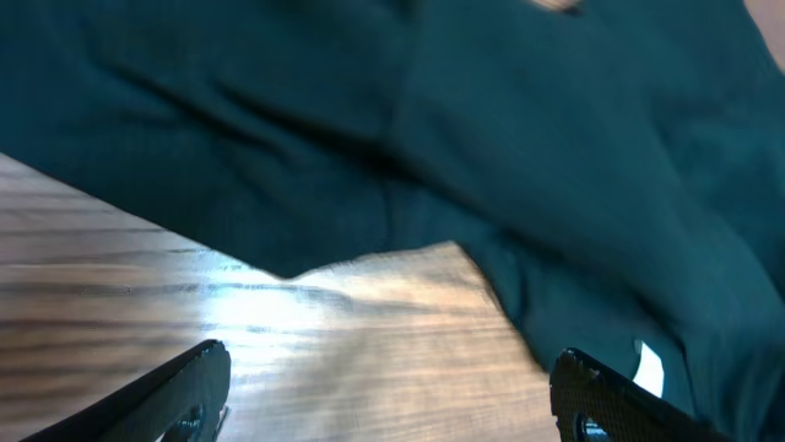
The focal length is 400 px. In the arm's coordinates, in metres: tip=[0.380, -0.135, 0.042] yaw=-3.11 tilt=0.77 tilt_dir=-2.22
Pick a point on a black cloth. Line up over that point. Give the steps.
Black cloth: pixel (320, 133)
Going straight down, the gripper lands at: (313, 332)
Error right in the image ~ -0.001 m
Error up in the image ~ 0.071 m
Image right, in the arm's axes = (cos(yaw), sin(yaw)) = (cos(-3.11), sin(-3.11)) = (-1.000, -0.032)
Image up, in the arm's axes = (-sin(yaw), cos(yaw)) = (0.032, -1.000)
Move = error right * image right + error up * image up = -0.001 * (-1.000, -0.032) + 0.071 * (0.032, -1.000) = (0.003, -0.071) m
Target = tip + move = (0.380, -0.135) + (0.003, -0.071) = (0.383, -0.206) m
Length of the move = sqrt(0.003**2 + (-0.071)**2) = 0.071 m
Lined up to begin with (within 0.02 m)? 0.071 >= 0.02, so no
